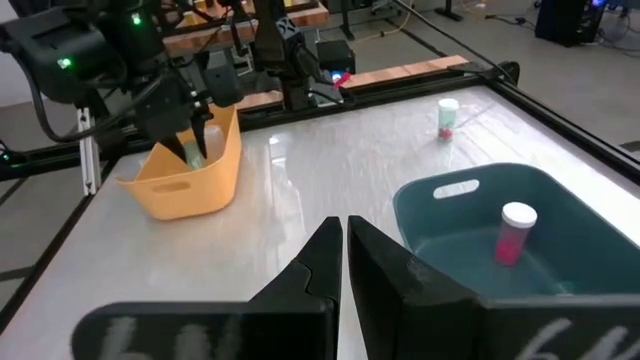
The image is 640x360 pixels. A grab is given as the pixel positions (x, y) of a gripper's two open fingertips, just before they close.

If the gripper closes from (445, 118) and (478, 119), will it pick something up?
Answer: No

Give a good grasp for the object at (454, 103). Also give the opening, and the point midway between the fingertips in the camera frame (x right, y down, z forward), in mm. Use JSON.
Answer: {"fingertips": [[431, 121], [463, 122]], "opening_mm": 46, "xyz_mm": [194, -86, 486]}

